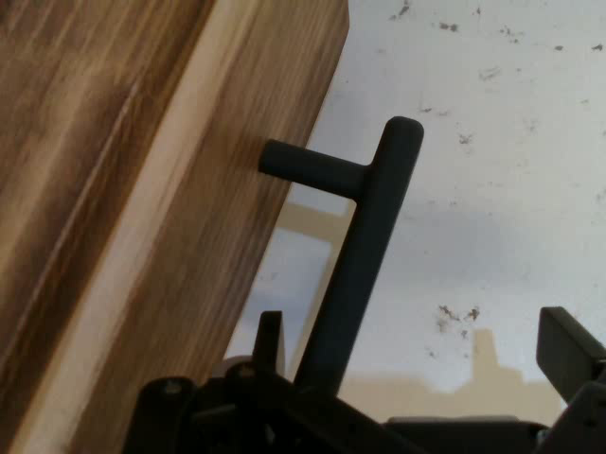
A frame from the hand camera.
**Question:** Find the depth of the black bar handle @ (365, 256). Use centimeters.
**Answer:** 19.6

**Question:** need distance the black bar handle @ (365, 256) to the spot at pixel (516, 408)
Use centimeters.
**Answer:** 10.2

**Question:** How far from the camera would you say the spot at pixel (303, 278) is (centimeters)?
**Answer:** 27.1

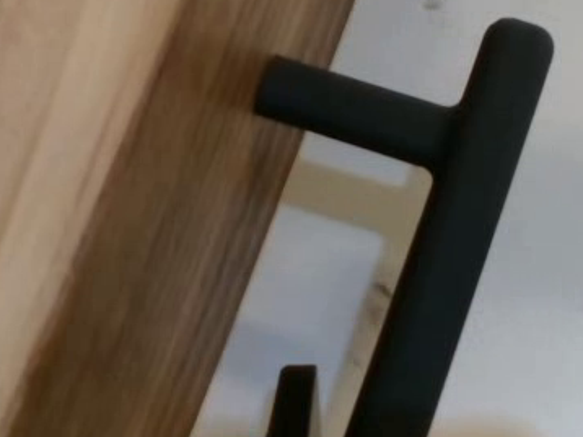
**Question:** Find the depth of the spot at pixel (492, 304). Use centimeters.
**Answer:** 25.3

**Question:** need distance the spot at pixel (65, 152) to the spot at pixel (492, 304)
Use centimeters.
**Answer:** 14.9

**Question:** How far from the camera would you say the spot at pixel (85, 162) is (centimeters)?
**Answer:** 13.3

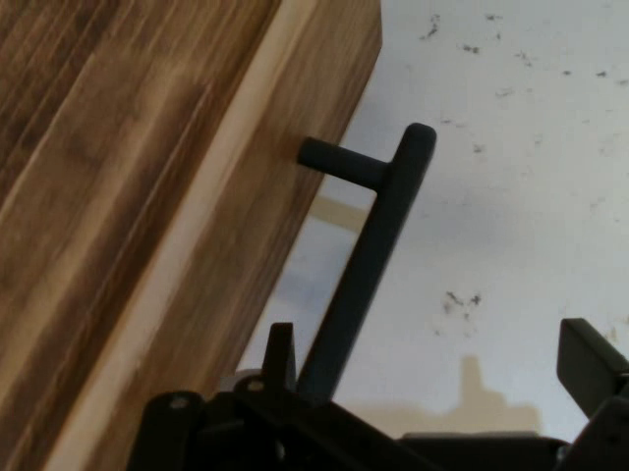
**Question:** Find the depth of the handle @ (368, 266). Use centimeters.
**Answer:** 24.4

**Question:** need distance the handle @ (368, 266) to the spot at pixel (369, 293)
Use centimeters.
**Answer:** 1.1

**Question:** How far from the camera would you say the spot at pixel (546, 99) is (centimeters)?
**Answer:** 33.2

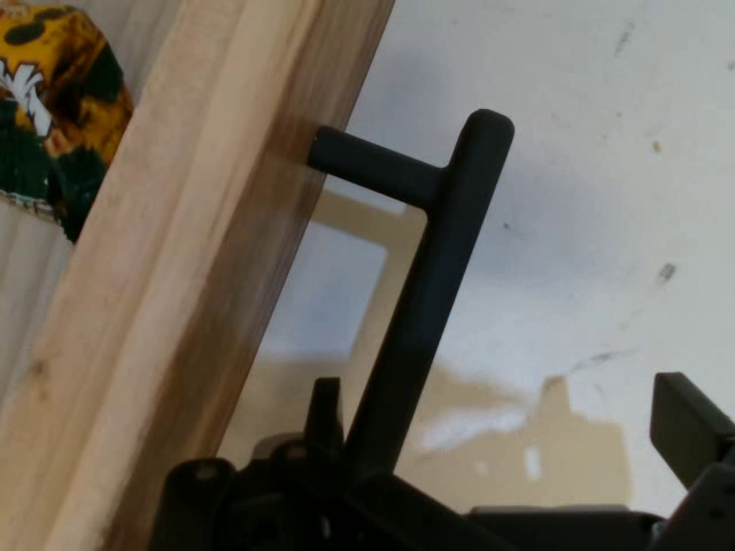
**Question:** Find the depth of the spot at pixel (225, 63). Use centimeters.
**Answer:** 13.7

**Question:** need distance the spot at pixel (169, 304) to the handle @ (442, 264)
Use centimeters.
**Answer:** 6.9

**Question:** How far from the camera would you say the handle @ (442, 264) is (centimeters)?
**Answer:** 17.2

